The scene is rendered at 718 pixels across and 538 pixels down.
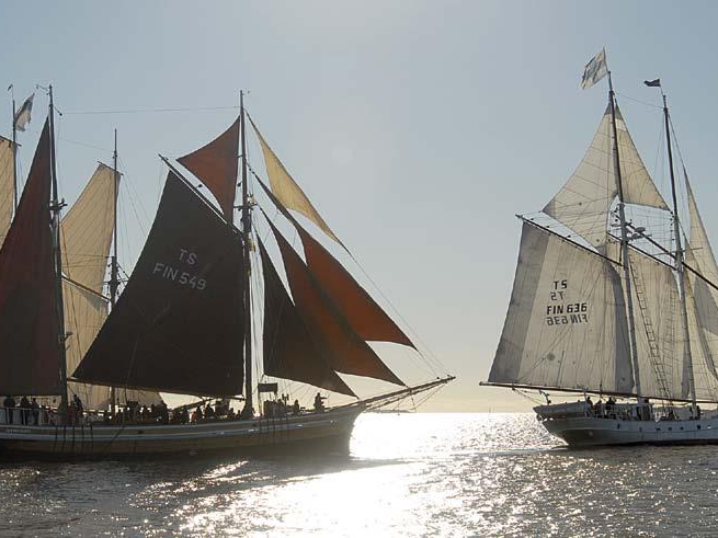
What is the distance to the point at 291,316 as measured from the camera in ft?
175

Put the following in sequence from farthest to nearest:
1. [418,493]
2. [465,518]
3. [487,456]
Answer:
[487,456]
[418,493]
[465,518]

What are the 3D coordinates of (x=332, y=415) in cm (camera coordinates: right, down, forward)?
(-152, 847, 5479)

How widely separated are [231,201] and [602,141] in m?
30.4

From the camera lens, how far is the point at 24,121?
207ft

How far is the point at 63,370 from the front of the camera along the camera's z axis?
54365 mm

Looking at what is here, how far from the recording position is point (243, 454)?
52.7 m

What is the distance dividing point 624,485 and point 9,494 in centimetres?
2568

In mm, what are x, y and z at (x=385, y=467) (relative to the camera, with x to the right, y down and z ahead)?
(1405, 10639, 51021)

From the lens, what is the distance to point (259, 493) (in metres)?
37.4

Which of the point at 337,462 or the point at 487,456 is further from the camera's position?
the point at 487,456

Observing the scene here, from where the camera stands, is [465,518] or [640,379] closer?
[465,518]

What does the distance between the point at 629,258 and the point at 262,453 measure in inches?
1293

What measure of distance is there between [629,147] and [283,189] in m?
29.7

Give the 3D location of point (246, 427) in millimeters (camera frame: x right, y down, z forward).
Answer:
(-6313, 8883, 52981)

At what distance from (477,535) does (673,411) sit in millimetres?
41917

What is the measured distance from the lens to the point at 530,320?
68019 mm

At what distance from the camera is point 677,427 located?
6513 cm

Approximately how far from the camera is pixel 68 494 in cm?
3759

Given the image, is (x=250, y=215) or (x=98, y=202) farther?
(x=98, y=202)

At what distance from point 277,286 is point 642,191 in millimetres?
32185

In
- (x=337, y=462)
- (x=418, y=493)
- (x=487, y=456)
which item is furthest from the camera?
(x=487, y=456)

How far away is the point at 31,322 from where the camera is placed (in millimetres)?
52707
